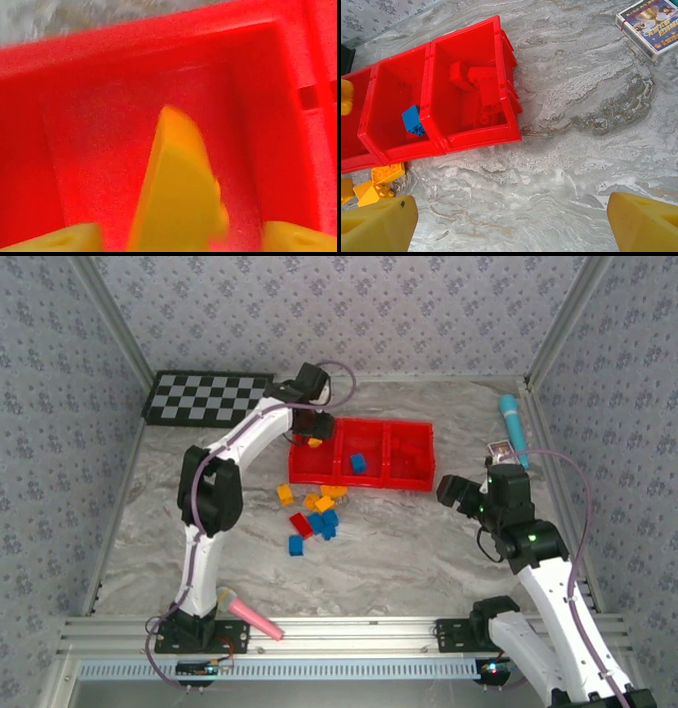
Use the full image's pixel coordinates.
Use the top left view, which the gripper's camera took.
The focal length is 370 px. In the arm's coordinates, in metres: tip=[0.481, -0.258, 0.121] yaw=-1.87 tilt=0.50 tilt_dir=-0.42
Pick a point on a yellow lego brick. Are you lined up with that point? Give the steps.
Yellow lego brick: pixel (173, 207)
Spot straight below the gripper: (180, 241)
Offset right in the picture ≈ -0.002 m
Offset up in the picture ≈ 0.010 m
Picture right, in the arm's axes = (cos(yaw), sin(yaw)) = (cos(-1.87), sin(-1.87)) = (-0.295, -0.956)
Picture up, in the arm's axes = (-sin(yaw), cos(yaw)) = (0.956, -0.295)
Move = offset right × picture right + offset up × picture up = -0.002 × (-0.295, -0.956) + 0.010 × (0.956, -0.295) = (0.010, -0.001) m
Target = tip + move = (0.481, -0.258) + (0.010, -0.001) = (0.491, -0.259) m
Distance to move = √(0.010² + (-0.001)²) = 0.010 m
Lined up (within 0.02 m)? 0.010 < 0.02, so yes
